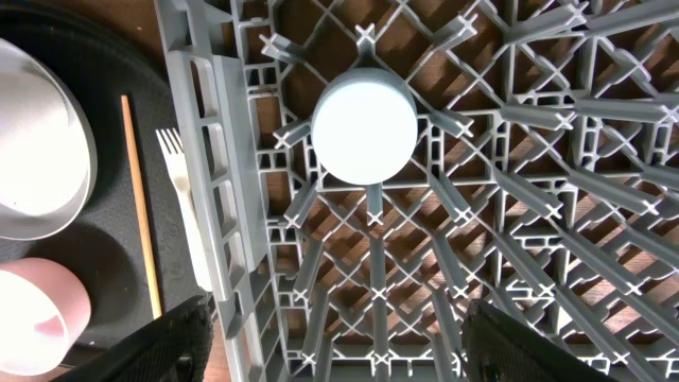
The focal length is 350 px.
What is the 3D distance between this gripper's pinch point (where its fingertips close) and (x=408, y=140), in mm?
112

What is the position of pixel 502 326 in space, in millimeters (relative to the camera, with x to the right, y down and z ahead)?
(36, 30, 75)

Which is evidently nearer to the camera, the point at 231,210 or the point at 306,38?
the point at 231,210

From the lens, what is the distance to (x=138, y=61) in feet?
0.937

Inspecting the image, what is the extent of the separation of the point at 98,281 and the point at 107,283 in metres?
0.011

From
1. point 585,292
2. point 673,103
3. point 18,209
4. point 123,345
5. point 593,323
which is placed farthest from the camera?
point 18,209

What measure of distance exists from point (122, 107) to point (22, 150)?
0.376 feet

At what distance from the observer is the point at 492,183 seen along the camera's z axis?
27.7 centimetres

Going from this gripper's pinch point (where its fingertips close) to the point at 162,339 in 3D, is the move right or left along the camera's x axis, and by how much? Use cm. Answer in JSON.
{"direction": "left", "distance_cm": 3.5}

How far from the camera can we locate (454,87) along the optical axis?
0.881 feet

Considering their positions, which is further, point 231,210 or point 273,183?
point 273,183

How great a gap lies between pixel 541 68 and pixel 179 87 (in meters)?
0.247

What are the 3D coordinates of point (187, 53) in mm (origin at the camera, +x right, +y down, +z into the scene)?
(-86, -79, 197)

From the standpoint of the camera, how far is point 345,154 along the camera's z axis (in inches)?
7.30

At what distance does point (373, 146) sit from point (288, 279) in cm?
18.8

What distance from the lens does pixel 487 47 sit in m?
0.257

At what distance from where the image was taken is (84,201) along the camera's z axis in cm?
31.0

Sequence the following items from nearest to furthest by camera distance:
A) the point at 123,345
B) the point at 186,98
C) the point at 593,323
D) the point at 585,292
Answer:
the point at 123,345
the point at 186,98
the point at 593,323
the point at 585,292

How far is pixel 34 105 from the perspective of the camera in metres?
0.307

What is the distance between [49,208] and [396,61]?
1.174 ft

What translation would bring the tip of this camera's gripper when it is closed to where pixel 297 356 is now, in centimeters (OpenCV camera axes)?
(-3.9, 13.4, 25.4)

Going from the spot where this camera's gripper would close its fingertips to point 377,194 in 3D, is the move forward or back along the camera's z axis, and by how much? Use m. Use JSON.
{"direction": "forward", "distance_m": 0.136}

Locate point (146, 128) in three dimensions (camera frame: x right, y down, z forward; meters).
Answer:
(-0.169, -0.055, 0.305)

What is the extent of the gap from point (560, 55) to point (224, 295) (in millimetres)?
295

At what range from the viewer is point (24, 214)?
13.40 inches

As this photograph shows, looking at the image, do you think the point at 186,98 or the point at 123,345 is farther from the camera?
the point at 186,98

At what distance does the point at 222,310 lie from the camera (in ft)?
0.772
